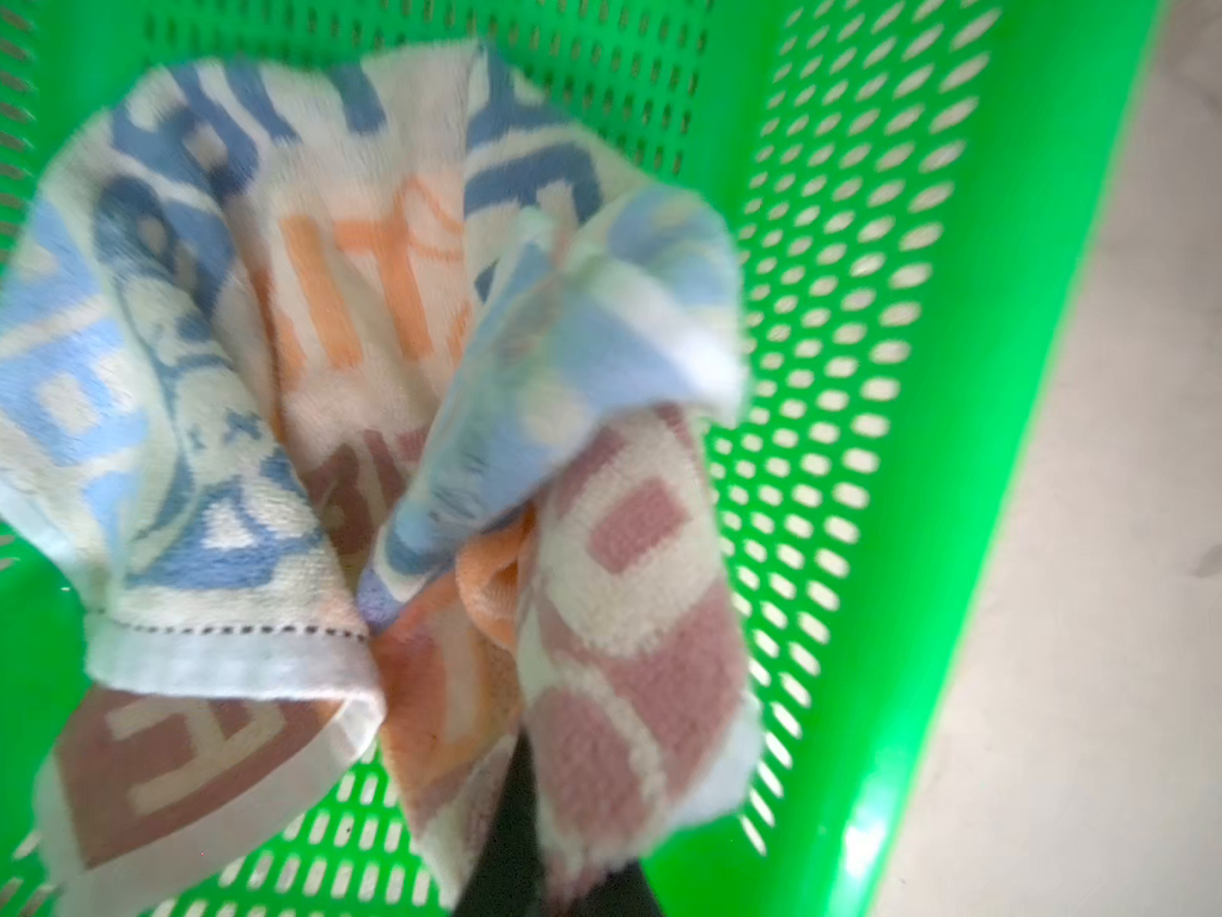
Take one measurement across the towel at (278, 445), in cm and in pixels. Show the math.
True size ≈ 15.0 cm
Edge pixels: (40, 187), (426, 605)
Size in pixels = √((426 − 40)² + (605 − 187)²) = 569 px
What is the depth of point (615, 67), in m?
0.171
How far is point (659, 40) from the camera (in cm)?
17.0
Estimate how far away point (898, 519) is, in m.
0.109
